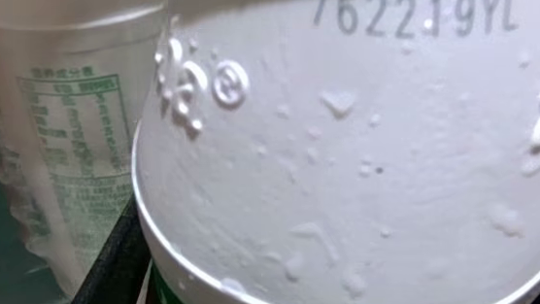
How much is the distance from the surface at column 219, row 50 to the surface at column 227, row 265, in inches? 1.0 in
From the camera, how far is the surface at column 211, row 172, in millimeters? 72 mm
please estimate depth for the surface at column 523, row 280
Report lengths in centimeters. 7.3 cm
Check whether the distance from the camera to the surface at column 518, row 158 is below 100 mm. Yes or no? yes
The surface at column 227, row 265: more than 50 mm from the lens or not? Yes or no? yes
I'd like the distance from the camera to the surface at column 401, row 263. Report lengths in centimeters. 6.7 cm
